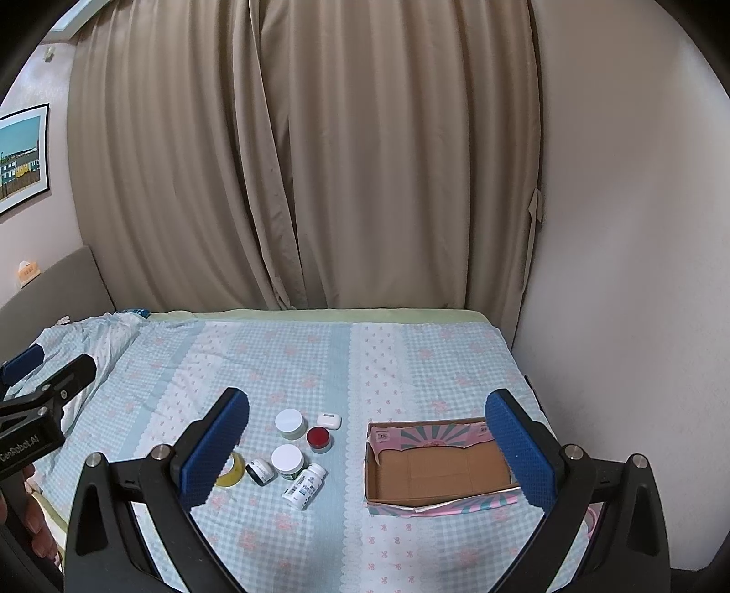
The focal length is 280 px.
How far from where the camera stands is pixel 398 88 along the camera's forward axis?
632 millimetres

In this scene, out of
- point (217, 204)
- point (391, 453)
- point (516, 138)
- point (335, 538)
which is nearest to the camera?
point (335, 538)

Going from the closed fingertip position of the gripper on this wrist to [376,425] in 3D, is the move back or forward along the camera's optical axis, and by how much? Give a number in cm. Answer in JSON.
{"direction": "forward", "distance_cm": 38.9}

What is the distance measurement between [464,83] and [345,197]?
556 mm

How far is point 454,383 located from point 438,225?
0.523 metres

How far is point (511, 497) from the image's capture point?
0.405m

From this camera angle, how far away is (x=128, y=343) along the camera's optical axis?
0.858 metres

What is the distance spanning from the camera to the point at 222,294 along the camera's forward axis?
1.050m

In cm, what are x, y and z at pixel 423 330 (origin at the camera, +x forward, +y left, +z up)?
(90.4, -19.1, -5.5)

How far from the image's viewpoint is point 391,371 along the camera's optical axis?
772mm

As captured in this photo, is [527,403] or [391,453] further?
[527,403]

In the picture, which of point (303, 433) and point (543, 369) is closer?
point (303, 433)

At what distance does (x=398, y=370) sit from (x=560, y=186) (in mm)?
766

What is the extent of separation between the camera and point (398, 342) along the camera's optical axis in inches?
34.03

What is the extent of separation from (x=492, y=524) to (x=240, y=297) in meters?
1.136

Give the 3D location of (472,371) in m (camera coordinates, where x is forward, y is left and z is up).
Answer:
(0.746, -0.306, -0.166)

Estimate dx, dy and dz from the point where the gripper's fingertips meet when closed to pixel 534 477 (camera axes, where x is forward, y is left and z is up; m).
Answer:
(-0.064, -0.052, -0.015)

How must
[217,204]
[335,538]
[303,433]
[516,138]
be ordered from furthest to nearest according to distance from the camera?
[217,204] > [516,138] > [303,433] > [335,538]

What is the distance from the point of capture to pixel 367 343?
870 millimetres

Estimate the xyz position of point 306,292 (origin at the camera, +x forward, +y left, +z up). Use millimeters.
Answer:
(1140, 241, 89)

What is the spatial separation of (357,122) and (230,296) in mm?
817

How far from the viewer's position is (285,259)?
1.045 m

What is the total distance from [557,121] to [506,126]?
7.33 inches

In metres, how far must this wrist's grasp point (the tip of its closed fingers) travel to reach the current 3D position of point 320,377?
0.659

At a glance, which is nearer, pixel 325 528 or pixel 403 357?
pixel 325 528

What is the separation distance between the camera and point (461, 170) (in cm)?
76.8

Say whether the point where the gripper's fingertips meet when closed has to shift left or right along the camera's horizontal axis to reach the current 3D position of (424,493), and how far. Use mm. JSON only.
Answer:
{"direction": "right", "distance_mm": 117}
